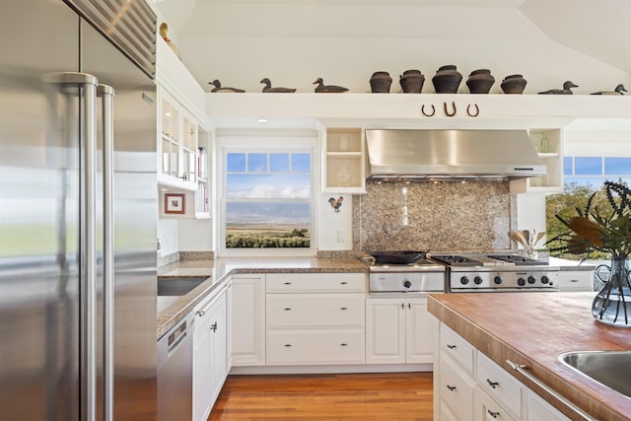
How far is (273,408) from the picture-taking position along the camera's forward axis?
294cm

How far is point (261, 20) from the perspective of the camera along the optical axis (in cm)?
399

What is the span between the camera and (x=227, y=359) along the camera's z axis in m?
3.22

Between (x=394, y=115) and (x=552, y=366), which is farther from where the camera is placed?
(x=394, y=115)

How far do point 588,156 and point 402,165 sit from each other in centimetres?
227

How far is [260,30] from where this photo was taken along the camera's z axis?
13.2ft

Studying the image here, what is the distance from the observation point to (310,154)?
4.33 m

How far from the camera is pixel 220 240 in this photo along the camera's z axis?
423cm

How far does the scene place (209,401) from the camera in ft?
8.70

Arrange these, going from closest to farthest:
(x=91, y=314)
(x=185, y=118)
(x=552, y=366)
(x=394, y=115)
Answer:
(x=91, y=314) < (x=552, y=366) < (x=185, y=118) < (x=394, y=115)

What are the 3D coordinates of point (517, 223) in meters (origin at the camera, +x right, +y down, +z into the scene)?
(1.97, 0.13, 4.19)

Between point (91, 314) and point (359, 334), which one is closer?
point (91, 314)

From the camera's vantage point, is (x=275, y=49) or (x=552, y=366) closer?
(x=552, y=366)

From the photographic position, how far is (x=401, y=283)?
3.45 meters

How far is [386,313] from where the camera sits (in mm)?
3482

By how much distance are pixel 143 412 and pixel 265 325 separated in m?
2.15

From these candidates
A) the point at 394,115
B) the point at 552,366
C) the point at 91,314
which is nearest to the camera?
the point at 91,314

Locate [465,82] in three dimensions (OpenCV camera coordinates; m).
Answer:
(1.43, -1.22, 4.09)

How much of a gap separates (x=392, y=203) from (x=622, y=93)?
237 cm

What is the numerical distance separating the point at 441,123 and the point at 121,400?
11.2 feet

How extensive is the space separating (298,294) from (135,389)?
2.24 m

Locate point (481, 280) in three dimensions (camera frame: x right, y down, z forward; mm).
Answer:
(1337, 563, 3449)

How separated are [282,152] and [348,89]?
89 cm
